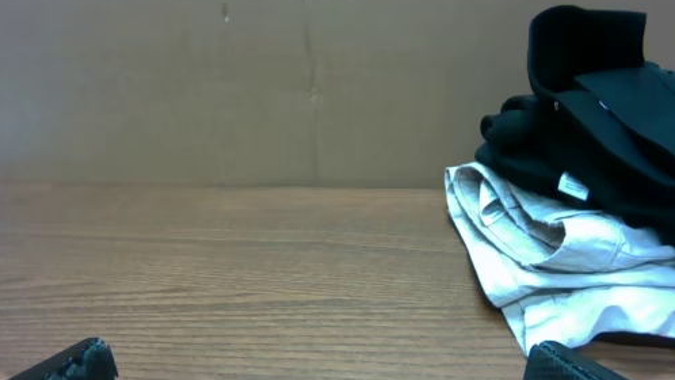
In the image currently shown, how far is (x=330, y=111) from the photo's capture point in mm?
601

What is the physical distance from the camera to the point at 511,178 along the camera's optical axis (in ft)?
1.44

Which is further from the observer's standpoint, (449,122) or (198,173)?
(198,173)

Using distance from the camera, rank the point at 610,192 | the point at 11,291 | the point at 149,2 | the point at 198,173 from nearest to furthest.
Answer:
1. the point at 610,192
2. the point at 11,291
3. the point at 149,2
4. the point at 198,173

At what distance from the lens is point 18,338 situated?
367 millimetres

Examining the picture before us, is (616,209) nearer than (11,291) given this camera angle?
Yes

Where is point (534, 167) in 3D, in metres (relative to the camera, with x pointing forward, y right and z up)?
(0.405, 0.178, 0.020)

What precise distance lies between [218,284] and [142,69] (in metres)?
0.34

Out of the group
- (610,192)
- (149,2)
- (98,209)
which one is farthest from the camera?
(98,209)

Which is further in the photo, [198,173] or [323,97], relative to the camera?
[198,173]

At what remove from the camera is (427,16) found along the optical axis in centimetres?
53.8

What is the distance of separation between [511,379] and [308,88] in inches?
16.41

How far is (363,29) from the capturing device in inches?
21.65

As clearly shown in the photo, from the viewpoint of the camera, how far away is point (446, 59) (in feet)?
1.83

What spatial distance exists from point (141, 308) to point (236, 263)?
0.10 metres

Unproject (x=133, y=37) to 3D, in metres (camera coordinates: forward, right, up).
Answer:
(0.573, -0.270, 0.202)

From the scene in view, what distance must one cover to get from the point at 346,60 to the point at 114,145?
372 mm

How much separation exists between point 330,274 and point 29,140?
1.790 feet

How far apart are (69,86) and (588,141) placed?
2.118 ft

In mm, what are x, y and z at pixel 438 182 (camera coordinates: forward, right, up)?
(634, 143, 10)

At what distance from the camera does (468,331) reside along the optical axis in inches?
14.39

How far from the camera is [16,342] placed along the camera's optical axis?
36.1 cm

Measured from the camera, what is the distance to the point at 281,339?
361 millimetres
